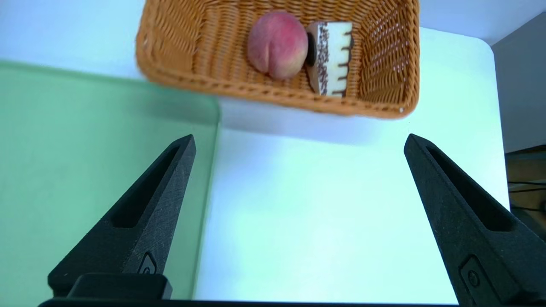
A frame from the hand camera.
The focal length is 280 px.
| camera-to-orange basket at (273, 91) distance | 0.27 m |
| camera depth of the point at (233, 47) | 0.37 m |
| depth of the point at (224, 113) | 0.35 m |
| the point at (248, 274) z distance from camera | 0.31 m |
